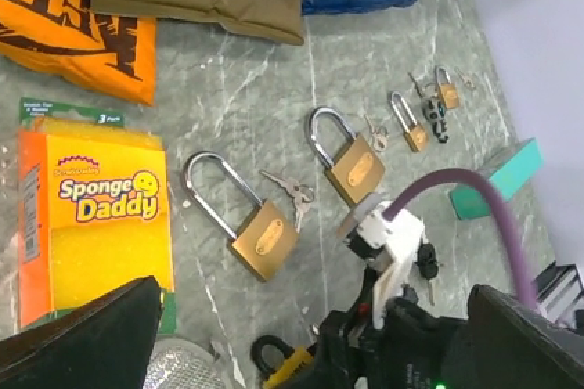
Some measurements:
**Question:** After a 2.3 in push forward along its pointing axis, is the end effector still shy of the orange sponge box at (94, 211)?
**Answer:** yes

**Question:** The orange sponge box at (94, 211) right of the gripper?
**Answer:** no

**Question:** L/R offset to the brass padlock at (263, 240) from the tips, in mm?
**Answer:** 55 left

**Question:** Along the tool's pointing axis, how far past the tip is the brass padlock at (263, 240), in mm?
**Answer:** 196

